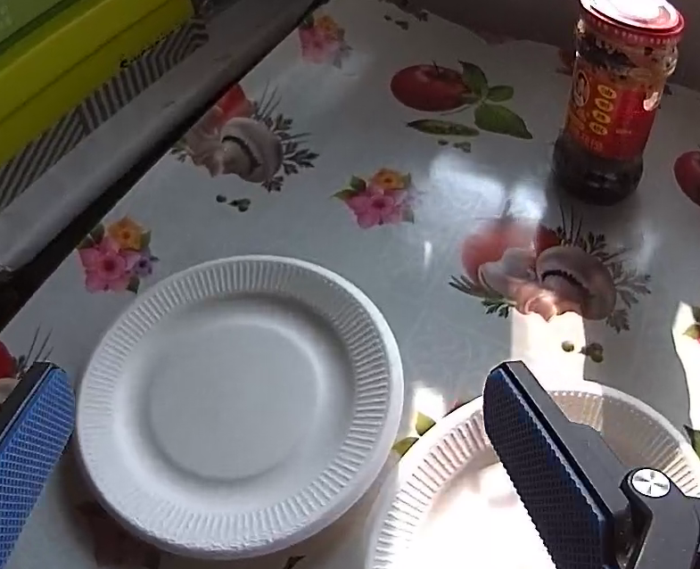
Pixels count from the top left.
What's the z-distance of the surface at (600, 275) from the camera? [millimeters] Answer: 314 mm
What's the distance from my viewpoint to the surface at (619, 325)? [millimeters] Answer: 294 mm
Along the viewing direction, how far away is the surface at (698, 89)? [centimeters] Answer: 43.1 cm
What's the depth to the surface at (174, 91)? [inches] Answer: 18.7 in
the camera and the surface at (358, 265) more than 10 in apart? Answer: yep
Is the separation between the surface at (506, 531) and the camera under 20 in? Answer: yep
